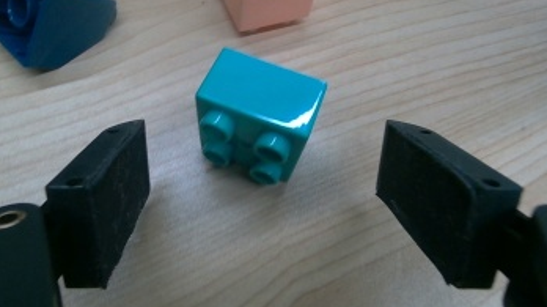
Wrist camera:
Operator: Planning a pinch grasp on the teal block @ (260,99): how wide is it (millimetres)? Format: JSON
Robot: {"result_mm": 32}
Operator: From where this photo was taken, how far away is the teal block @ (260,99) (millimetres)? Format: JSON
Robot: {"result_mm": 91}
